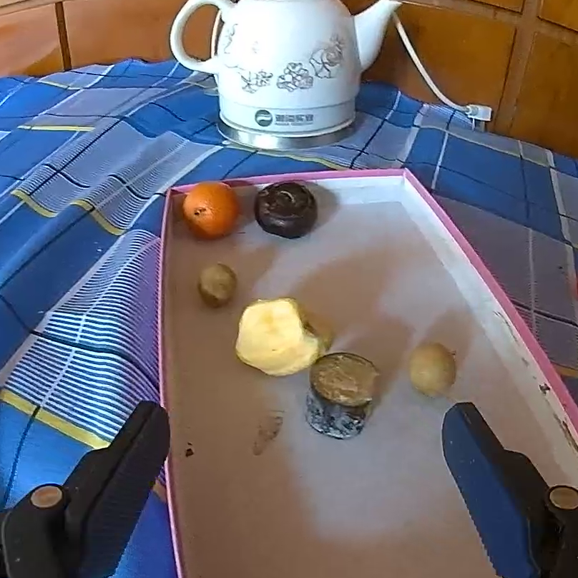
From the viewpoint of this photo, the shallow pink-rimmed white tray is 16 cm away.
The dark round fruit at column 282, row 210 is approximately 4 cm in width.
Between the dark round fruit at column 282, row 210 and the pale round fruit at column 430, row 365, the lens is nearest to the pale round fruit.
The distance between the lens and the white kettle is 36 cm.
